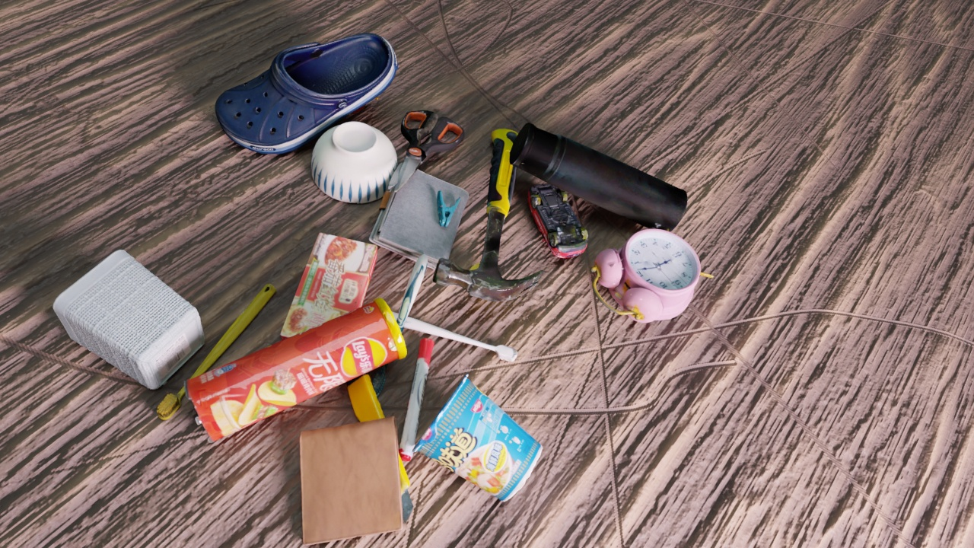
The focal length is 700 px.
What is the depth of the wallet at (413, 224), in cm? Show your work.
Endpoints: (438, 178), (405, 256)
Physical size: about 11.1 cm
Size in pixels = sqrt((438 - 405)^2 + (256 - 178)^2) = 85 px
Depth = focal length * physical size / size in pixels = 700 * 11.1 / 85 = 91.4 cm
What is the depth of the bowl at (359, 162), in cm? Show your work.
Endpoints: (310, 162), (397, 162)
Physical size: about 11.5 cm
Size in pixels = 397 - 310 = 87 px
Depth = focal length * physical size / size in pixels = 700 * 11.5 / 87 = 92.5 cm
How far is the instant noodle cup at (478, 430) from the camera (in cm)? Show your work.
Endpoints: (439, 411), (530, 476)
Physical size: about 11.6 cm
Size in pixels = sqrt((530 - 439)^2 + (476 - 411)^2) = 112 px
Depth = focal length * physical size / size in pixels = 700 * 11.6 / 112 = 72.5 cm
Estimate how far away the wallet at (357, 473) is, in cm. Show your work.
Endpoints: (351, 424), (351, 538)
Physical size: about 11.4 cm
Size in pixels = 538 - 424 = 114 px
Depth = focal length * physical size / size in pixels = 700 * 11.4 / 114 = 70.0 cm
